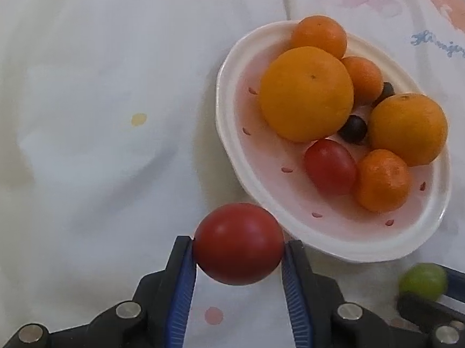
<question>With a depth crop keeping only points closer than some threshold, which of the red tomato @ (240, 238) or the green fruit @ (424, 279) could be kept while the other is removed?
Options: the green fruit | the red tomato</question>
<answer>the red tomato</answer>
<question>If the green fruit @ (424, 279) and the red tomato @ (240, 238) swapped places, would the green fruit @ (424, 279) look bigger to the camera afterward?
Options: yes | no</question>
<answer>yes</answer>
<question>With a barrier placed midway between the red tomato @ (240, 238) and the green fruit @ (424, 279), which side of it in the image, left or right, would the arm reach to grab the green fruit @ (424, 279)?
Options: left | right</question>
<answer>right</answer>
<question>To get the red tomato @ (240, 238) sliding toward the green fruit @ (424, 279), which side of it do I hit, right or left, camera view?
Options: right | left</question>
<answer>left</answer>
